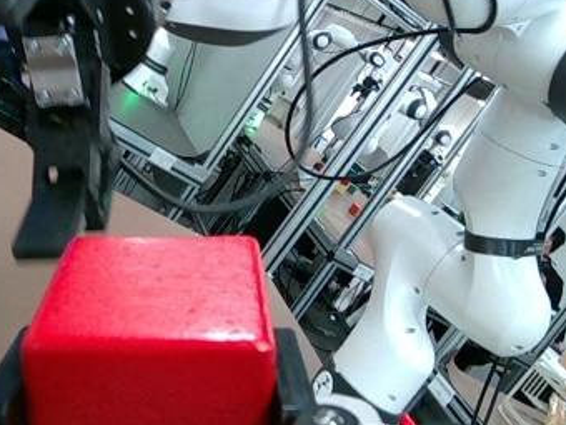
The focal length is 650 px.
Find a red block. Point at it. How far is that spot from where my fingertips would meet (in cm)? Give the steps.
Where the fingertips would meet: at (156, 361), depth ≈ 16.4 cm
Red block: at (148, 350), depth ≈ 12.1 cm
Forward = object depth − fingertip depth = 12.1 − 16.4 = -4.3 cm
Right of the fingertips ≈ 0.1 cm
Down from the fingertips ≈ -1.8 cm
Distance = √(forward² + right² + down²) = √((-4.3)² + 0.1² + (-1.8)²) = 4.7 cm
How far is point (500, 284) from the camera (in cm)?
71.8
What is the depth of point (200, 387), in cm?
12.2
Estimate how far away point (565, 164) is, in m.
0.654
